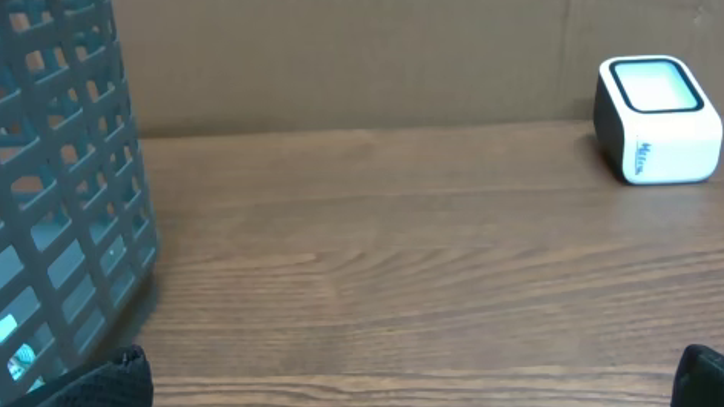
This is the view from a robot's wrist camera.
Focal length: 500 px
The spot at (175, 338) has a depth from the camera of 0.349 meters.
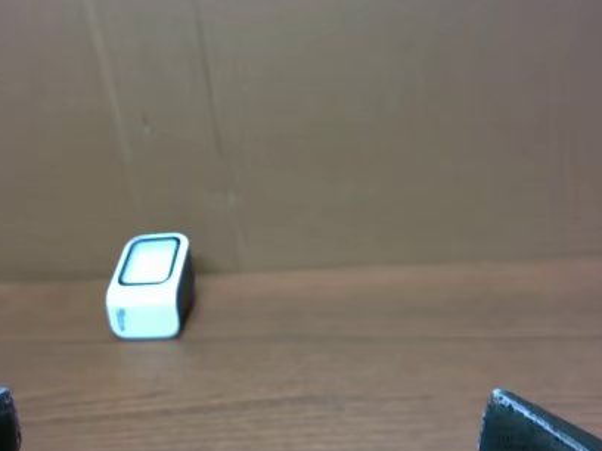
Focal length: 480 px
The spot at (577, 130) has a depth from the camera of 0.598 meters.
